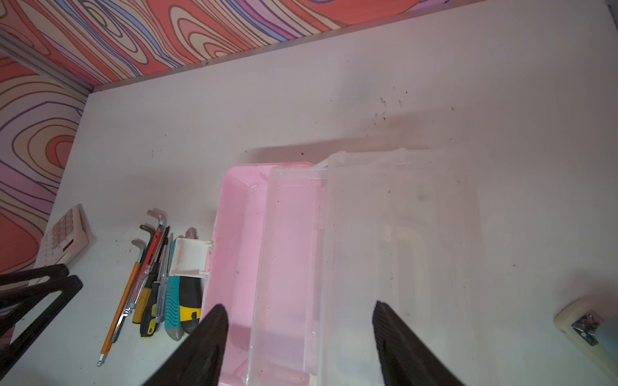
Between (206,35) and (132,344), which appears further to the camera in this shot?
(206,35)

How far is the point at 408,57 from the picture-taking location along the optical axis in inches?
14.73

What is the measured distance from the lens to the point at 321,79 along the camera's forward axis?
0.416 metres

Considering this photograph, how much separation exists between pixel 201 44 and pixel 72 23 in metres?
0.284

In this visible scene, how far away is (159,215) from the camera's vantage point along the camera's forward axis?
0.445 meters

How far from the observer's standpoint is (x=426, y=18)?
0.384 m

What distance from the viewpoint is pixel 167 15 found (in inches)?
18.13

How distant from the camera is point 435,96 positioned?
34.5 centimetres

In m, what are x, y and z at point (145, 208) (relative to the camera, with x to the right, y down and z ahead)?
(-0.324, 0.033, 0.466)

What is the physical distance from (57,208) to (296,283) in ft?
2.245

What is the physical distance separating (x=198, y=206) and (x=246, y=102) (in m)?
0.224

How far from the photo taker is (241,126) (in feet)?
1.458

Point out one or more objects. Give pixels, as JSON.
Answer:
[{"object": "stapler", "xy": [585, 324]}]

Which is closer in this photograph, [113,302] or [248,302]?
[248,302]

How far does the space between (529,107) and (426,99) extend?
0.423 feet

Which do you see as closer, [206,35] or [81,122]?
[206,35]

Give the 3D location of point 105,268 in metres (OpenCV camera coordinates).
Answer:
(-0.405, 0.151, 0.458)

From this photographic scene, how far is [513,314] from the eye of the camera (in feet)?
0.831
